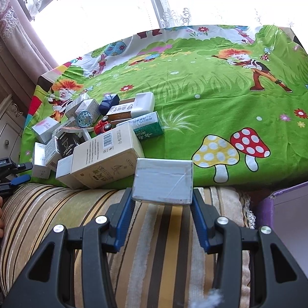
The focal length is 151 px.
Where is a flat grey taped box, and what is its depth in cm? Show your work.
Location: (163, 181)
Endpoints: (133, 180), (192, 183)
Size in the image = √((192 - 133)² + (183 - 180)²) = 59 px
Actual size ≈ 4.1 cm
Distance from the camera = focal length · actual size / size in the image = 151 · 4.1 / 59 = 10.5 cm
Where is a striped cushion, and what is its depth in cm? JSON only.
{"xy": [165, 244], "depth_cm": 10.0}
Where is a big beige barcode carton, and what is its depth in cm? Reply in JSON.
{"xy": [106, 157], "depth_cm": 17.1}
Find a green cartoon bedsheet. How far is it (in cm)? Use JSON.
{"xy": [209, 103], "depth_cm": 25.1}
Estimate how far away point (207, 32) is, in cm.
44.2
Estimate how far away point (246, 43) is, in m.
0.374
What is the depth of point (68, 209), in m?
0.144
